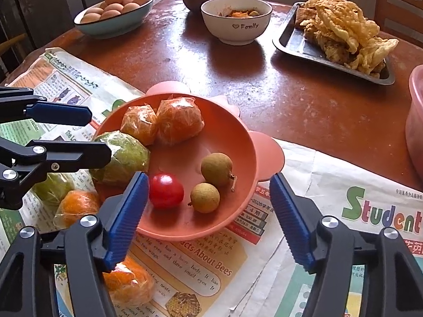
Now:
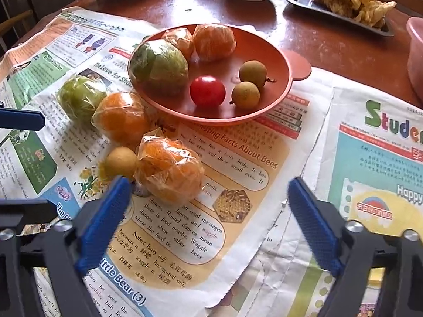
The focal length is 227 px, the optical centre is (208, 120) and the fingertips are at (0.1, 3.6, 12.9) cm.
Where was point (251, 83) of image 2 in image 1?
[211, 185]
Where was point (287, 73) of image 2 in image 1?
[254, 170]
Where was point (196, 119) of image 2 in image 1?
[149, 232]
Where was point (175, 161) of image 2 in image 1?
[121, 284]
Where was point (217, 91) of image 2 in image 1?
[175, 194]
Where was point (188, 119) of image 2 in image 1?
[142, 231]
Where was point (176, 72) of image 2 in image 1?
[132, 172]
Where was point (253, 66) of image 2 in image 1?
[215, 162]
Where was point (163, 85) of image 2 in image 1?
[120, 184]
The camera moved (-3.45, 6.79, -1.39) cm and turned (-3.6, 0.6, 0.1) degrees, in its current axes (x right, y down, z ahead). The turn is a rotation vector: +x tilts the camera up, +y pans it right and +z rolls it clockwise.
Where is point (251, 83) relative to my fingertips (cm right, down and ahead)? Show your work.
Match in image 1: (211, 185)
Lens distortion: small
Without the rotation = (211, 185) rotated by (3.6, -0.6, -0.1) degrees = (209, 170)
Disparity in y = 170 - 83 = 87 px
Pixels from centre = 170 - 120 = 50 px
Depth = (focal length · move down - pixels from centre · move ahead) / disparity = (227 · 6.79 - 50 · (-1.39)) / 87 = (1541.33 - (-69.5)) / 87 = 1610.83 / 87 = 18.5 cm
Right of the camera = (x - centre x) · depth / focal length = (251 - 208) · 18.5 / 227 = 3.5 cm
Down from the camera = (y - centre y) · depth / focal length = (83 - 120) · 18.5 / 227 = -3.0 cm
Offset = (right, down, depth) - fingertips = (3.5, -3.0, 18.5) - (0.1, 3.6, 12.9) = (3.4, -6.6, 5.6) cm
Would the fingertips close on that exact spot? no
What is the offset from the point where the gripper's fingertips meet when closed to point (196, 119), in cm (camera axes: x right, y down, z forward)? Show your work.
Match in image 1: (149, 232)
Lens distortion: too large to triangulate
Depth ≈ 15.2 cm
Right of the camera = (x - centre x) · depth / focal length = (196 - 208) · 15.2 / 227 = -0.8 cm
Down from the camera = (y - centre y) · depth / focal length = (119 - 120) · 15.2 / 227 = -0.1 cm
Offset = (right, down, depth) - fingertips = (-0.8, -0.1, 15.2) - (0.1, 3.6, 12.9) = (-0.9, -3.7, 2.3) cm
Would the fingertips close on that exact spot? no
